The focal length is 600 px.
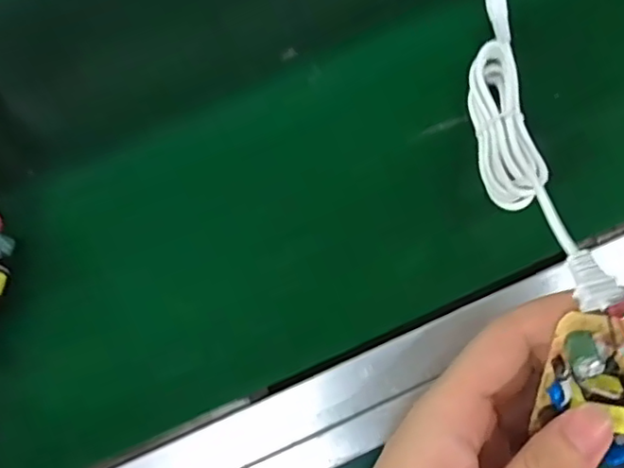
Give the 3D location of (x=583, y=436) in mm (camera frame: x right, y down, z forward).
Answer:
(90, 67, 186)

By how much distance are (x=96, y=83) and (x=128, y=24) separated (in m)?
0.08

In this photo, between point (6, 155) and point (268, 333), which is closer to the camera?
point (268, 333)

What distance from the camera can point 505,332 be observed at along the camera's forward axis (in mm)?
205

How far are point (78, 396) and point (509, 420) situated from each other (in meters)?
0.24

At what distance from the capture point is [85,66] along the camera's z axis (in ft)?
2.03

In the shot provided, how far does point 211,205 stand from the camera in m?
0.48

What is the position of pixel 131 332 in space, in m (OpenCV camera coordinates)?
(-0.116, 0.066, 0.402)

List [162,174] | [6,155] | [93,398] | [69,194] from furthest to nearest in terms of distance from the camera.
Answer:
[6,155]
[162,174]
[69,194]
[93,398]

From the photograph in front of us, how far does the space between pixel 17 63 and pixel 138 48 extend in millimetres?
126

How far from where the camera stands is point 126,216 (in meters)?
0.43

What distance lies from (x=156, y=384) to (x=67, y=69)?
1.144 ft

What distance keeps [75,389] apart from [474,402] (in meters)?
0.24

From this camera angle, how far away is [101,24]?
63.5 cm

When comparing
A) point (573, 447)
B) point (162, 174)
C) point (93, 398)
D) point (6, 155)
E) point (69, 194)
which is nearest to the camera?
point (573, 447)

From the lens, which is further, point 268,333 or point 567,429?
point 268,333

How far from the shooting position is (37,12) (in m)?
0.59

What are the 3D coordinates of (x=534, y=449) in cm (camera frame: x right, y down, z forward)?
(7.4, 7.2, 18.7)

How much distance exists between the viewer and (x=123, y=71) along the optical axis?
2.118ft

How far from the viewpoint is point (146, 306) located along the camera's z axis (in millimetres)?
418

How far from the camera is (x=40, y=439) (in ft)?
1.04

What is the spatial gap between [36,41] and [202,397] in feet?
1.23

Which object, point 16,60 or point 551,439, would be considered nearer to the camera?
point 551,439
